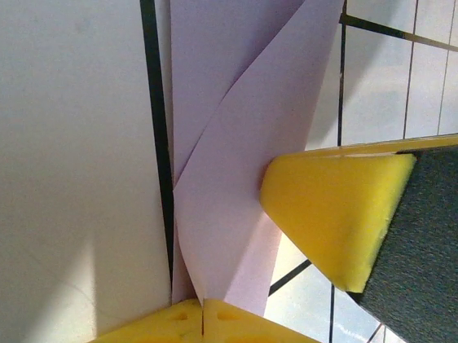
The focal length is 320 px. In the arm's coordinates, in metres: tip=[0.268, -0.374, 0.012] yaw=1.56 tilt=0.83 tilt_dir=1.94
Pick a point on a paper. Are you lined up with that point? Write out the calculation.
Paper: pixel (250, 59)
Where the gripper would land, going straight down: (194, 311)
Offset right in the image ≈ 0.021 m
Offset up in the image ≈ 0.073 m
Image right, in the arm's axes = (cos(yaw), sin(yaw)) = (cos(1.56), sin(1.56)) = (0.011, 1.000)
Image up, in the arm's axes = (-sin(yaw), cos(yaw)) = (-1.000, 0.011)
Move = offset right · image right + offset up · image up = 0.021 · (0.011, 1.000) + 0.073 · (-1.000, 0.011) = (-0.073, 0.022) m
Target = tip + move = (0.268, -0.374) + (-0.073, 0.022) = (0.195, -0.352) m
Length of the move = √((-0.073)² + 0.022²) = 0.076 m
Lined up (within 0.02 m)? 0.076 ≥ 0.02, so no
